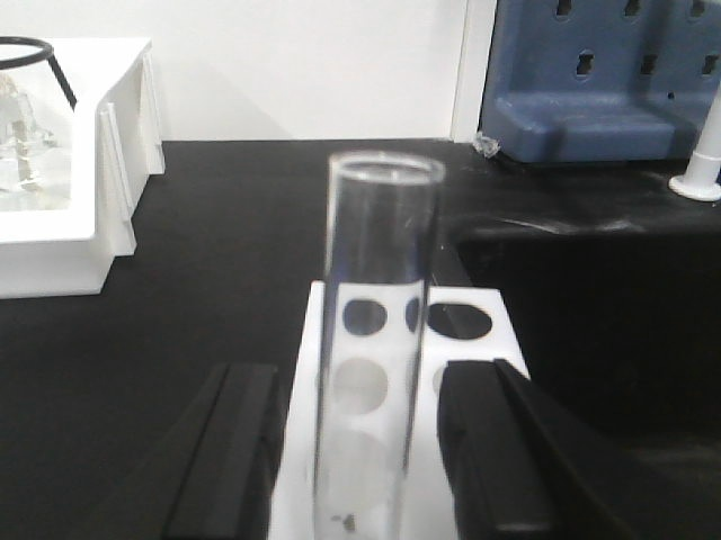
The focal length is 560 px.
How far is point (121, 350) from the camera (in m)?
0.308
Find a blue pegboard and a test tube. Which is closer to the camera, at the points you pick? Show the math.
Blue pegboard: at (594, 79), depth ≈ 56.6 cm
Test tube: at (381, 191), depth ≈ 9.3 cm
Depths: 9.3 < 56.6
Closer to the camera: test tube
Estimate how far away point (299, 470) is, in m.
0.133
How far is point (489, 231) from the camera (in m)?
0.435
